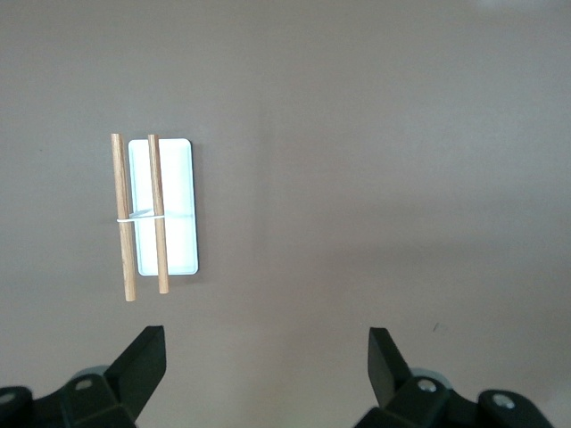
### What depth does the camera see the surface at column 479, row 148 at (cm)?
62.6 cm.

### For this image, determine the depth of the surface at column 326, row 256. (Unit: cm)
64.0 cm.

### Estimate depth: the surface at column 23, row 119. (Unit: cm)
59.2 cm.

